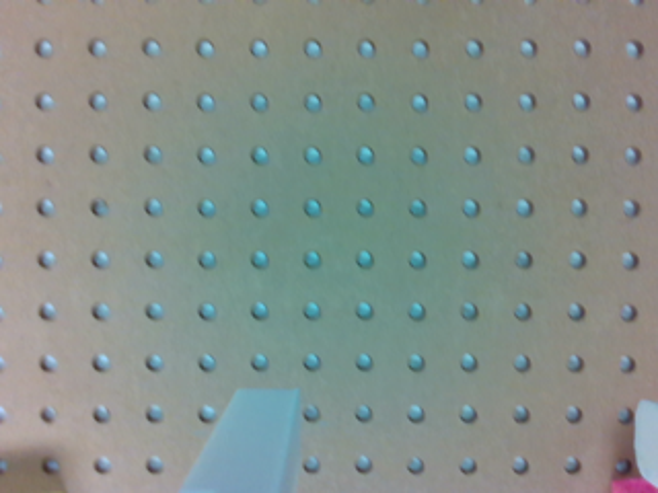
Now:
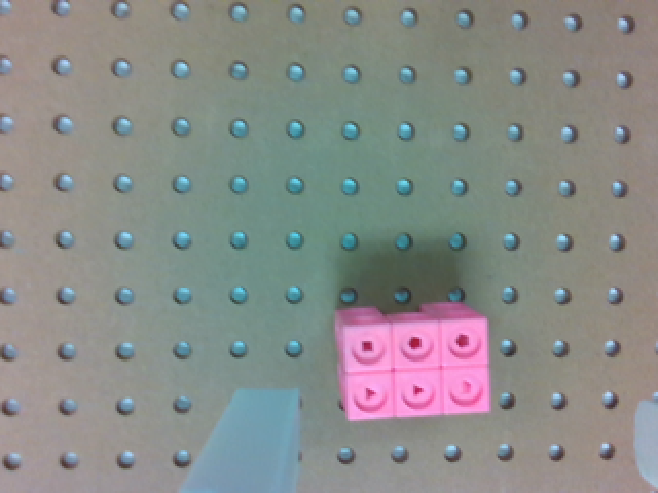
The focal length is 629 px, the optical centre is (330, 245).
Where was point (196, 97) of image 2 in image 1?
[485, 286]
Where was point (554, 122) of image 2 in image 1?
out of view
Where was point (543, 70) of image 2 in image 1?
out of view
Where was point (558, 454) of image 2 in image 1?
out of view
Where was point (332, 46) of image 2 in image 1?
[612, 237]
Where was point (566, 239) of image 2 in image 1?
out of view
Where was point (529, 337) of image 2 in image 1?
out of view
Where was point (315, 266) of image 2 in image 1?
[594, 440]
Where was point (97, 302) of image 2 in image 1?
[392, 473]
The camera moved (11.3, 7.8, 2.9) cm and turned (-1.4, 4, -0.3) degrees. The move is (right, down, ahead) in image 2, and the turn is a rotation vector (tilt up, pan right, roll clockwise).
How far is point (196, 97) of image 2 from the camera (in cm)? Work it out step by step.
Match in image 1: (485, 286)
Lens distortion: small
Without the rotation = (485, 286) rotated by (1.4, -4, 0.3) degrees = (439, 271)
Parallax in x = 439 - 196 = 243 px
Pixels from centre = 439 - 330 = 109 px
Depth = (focal length * move right - pixels from centre * move ahead) / parallax = (629 * 11.3 - 109 * 2.9) / 243 = (7107.7 - 316.1) / 243 = 6791.6 / 243 = 27.9 cm
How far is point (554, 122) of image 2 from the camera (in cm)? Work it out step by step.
Match in image 1: out of view, so can't triangulate
Depth: about 29.4 cm
